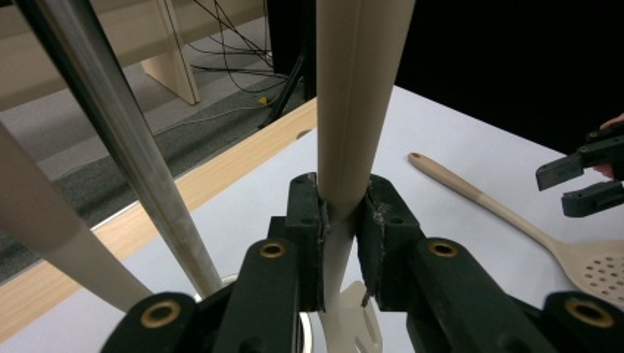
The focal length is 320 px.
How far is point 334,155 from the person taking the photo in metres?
0.079

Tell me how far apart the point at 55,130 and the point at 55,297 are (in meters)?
1.734

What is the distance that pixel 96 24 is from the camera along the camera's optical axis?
10.1 cm

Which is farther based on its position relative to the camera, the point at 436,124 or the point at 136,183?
the point at 436,124

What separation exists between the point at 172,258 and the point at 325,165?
0.366 m

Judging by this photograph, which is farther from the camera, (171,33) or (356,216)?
(171,33)

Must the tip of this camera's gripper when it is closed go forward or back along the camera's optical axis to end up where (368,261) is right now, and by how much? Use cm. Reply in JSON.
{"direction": "back", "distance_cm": 2.5}

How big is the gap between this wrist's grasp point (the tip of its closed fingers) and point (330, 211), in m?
0.020

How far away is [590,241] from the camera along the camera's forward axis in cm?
39.1

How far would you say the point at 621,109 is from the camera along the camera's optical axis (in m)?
0.928

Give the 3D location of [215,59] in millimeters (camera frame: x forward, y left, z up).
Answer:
(2195, 661, 810)

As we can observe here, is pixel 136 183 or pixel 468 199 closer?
pixel 136 183

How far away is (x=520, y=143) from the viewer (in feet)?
1.748

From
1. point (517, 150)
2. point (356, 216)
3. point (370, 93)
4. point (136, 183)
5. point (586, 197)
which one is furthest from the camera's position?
point (517, 150)

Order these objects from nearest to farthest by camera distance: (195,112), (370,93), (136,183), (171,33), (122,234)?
1. (370,93)
2. (136,183)
3. (122,234)
4. (171,33)
5. (195,112)

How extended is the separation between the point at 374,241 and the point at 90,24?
0.355 feet

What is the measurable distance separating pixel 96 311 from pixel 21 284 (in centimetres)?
13.7

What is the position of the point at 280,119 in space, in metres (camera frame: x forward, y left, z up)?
(0.628, 0.061, 0.112)

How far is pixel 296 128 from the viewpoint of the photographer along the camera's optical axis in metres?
0.608

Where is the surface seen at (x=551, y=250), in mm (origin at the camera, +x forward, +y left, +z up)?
(382, -289, -89)

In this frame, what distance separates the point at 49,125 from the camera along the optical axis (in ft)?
5.634

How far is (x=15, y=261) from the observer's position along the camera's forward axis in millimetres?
1143

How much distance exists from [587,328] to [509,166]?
516mm

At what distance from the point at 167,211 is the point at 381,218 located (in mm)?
116

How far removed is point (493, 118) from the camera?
119.8cm

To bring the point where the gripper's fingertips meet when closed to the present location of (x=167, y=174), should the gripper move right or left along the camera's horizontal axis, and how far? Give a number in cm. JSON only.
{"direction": "left", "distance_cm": 7.6}

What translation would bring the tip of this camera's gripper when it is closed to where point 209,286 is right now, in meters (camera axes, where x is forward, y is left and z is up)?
(0.092, 0.075, -0.063)
